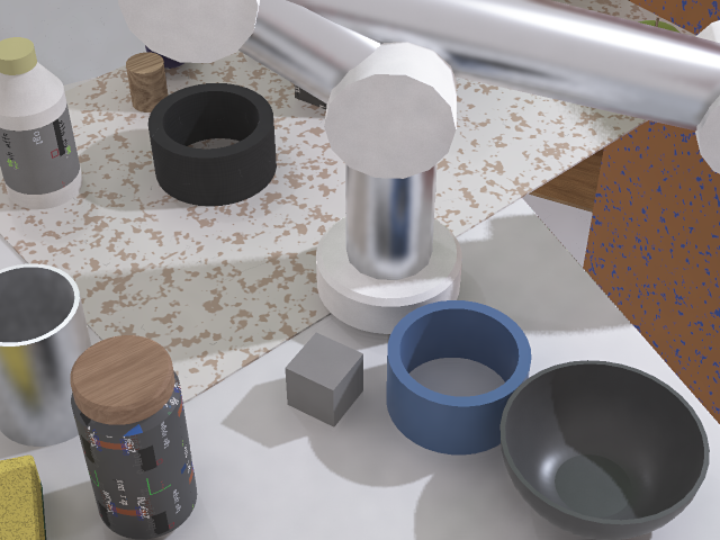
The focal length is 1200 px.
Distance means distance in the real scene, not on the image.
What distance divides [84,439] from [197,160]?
0.304 metres

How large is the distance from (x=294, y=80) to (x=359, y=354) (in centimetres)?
18.2

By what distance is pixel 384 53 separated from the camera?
71.0 centimetres

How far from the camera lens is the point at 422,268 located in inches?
32.84

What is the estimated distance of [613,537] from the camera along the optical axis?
680 millimetres

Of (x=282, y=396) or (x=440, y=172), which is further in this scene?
(x=440, y=172)

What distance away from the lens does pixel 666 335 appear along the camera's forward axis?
1447 mm

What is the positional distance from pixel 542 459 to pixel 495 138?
0.336 meters

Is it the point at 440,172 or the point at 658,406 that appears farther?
the point at 440,172

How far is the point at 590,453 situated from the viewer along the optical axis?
2.492 ft

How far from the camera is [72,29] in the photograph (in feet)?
8.949

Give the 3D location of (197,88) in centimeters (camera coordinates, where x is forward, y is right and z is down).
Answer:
(97.0, -13.2, -14.7)

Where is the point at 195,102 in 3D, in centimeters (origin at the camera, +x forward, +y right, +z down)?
(97.0, -13.4, -13.6)

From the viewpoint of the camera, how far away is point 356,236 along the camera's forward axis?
0.814 meters

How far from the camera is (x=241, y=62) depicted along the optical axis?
1082 millimetres

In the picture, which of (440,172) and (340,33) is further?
(440,172)

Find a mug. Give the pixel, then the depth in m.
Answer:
[26,367], 0.717 m

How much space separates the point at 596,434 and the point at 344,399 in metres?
0.163

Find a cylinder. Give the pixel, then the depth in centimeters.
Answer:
(146, 80), 100.4 centimeters
